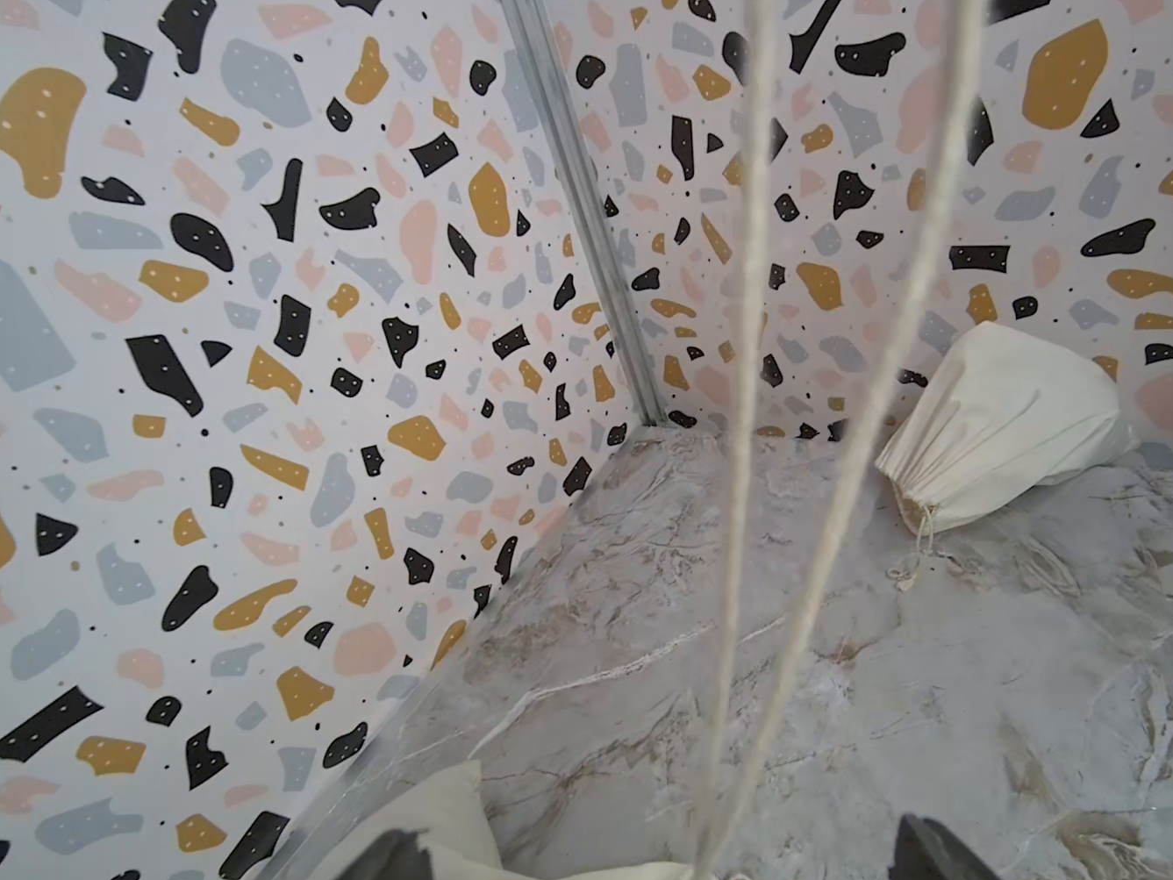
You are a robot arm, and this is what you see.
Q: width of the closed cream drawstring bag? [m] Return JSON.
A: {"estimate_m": 0.144}
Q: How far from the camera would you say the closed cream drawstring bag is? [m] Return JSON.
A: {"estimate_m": 0.506}
